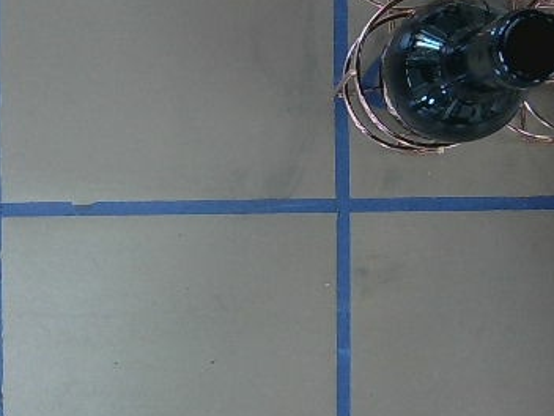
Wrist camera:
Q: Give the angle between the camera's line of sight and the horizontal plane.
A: 87°.
